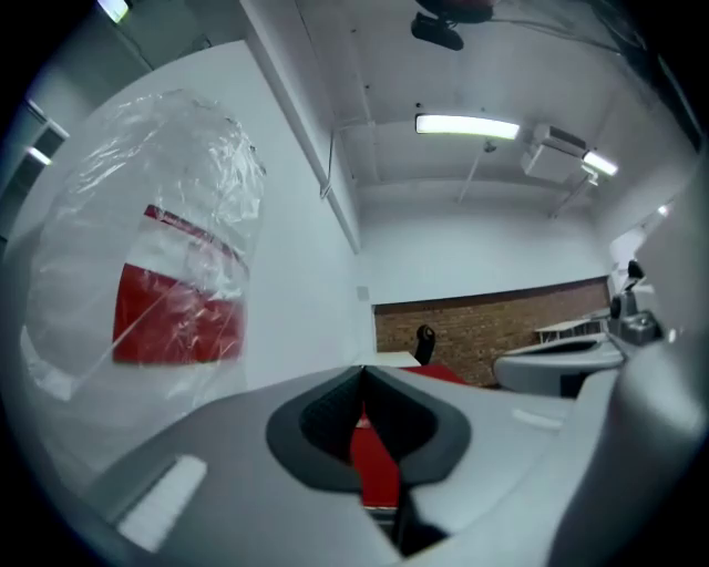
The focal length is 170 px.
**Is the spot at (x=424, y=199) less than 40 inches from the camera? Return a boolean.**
false

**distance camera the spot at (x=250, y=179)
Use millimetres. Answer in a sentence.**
The camera sees the spot at (x=250, y=179) at a depth of 141 millimetres.

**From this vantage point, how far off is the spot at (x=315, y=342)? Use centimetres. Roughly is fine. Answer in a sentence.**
Looking through the camera, the spot at (x=315, y=342) is about 83 centimetres away.

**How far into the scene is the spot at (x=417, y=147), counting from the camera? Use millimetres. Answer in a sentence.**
The spot at (x=417, y=147) sits 1603 millimetres from the camera.

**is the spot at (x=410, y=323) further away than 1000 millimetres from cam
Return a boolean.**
true

